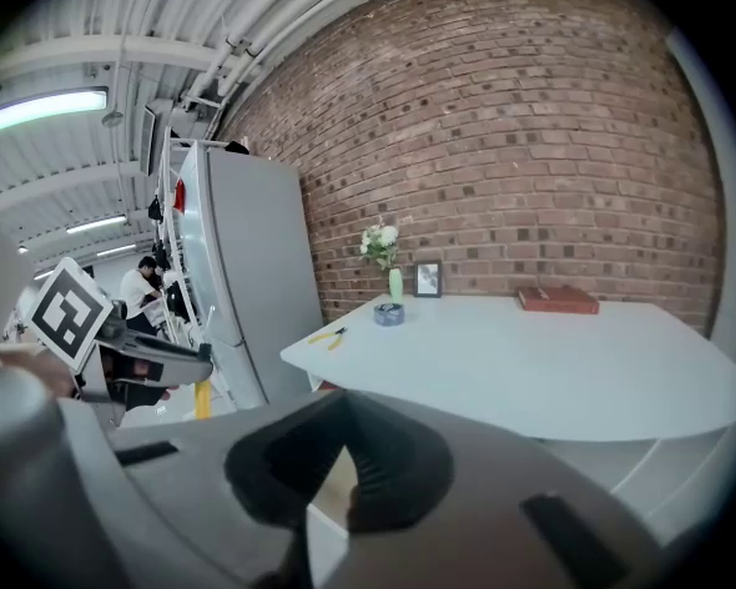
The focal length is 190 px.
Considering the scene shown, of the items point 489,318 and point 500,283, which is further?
point 500,283

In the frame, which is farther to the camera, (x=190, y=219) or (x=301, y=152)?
(x=301, y=152)

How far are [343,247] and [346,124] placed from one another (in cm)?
62.1

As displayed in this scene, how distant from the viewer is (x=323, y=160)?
33.03 inches

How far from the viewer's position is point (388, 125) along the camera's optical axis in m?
0.647

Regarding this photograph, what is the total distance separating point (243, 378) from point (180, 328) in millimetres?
1436

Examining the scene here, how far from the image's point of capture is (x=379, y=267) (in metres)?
0.872

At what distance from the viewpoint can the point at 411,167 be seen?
674mm

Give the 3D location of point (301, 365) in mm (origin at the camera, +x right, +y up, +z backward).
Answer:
(-146, -156, -383)

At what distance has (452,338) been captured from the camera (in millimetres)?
418

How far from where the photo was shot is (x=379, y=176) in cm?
74.4

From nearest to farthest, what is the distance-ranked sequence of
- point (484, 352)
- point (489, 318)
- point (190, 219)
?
1. point (484, 352)
2. point (489, 318)
3. point (190, 219)

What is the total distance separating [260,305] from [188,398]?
4.434ft

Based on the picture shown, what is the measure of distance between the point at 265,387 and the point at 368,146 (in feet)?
3.880

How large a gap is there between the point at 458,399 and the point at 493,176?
720mm

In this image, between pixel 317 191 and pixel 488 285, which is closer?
pixel 488 285

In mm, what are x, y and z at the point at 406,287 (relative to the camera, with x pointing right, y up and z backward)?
(170, 31, -836)

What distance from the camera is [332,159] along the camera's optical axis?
81.6cm

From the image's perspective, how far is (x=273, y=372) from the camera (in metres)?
0.770

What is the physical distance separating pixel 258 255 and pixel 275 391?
633mm

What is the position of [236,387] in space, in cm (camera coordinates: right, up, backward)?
(-71.9, -51.6, -82.8)

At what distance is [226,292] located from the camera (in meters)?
0.590

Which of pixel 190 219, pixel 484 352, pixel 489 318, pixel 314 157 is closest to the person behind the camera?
pixel 484 352
